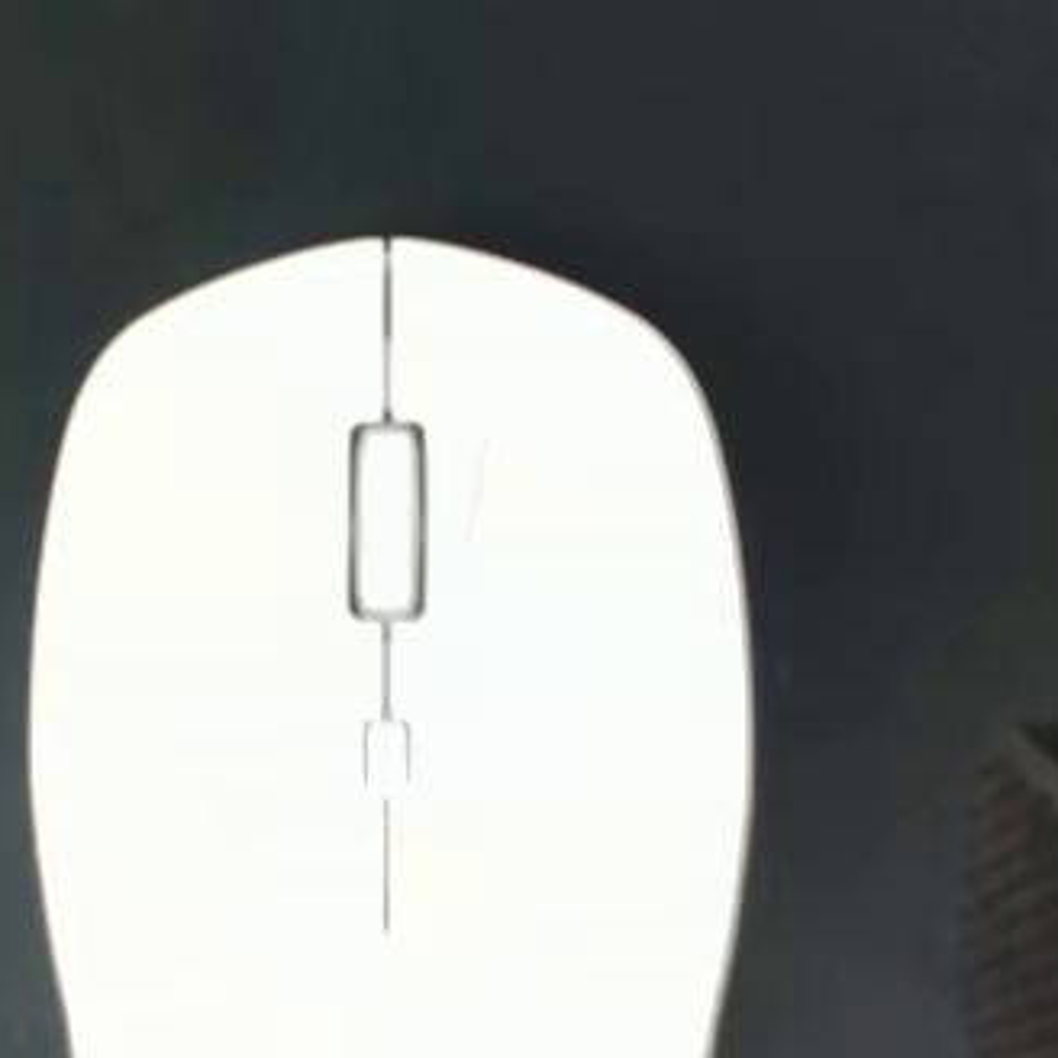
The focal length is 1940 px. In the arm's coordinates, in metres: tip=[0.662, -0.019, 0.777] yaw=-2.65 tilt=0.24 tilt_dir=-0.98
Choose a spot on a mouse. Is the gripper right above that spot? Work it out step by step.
Mouse: pixel (391, 662)
Spot straight below the gripper: (339, 658)
Error right in the picture ≈ 0.004 m
Error up in the picture ≈ -0.001 m
Picture right, in the arm's axes = (cos(yaw), sin(yaw)) = (cos(-2.65), sin(-2.65)) = (-0.882, -0.472)
Picture up, in the arm's axes = (-sin(yaw), cos(yaw)) = (0.472, -0.882)
Move = error right * picture right + error up * picture up = 0.004 * (-0.882, -0.472) + (-0.001) * (0.472, -0.882) = (-0.004, -0.001) m
Goal = tip + move = (0.662, -0.019) + (-0.004, -0.001) = (0.658, -0.020) m
Length of the move = sqrt((-0.004)^2 + (-0.001)^2) = 0.004 m
Lined up (within 0.02 m)? 0.004 < 0.02, so yes
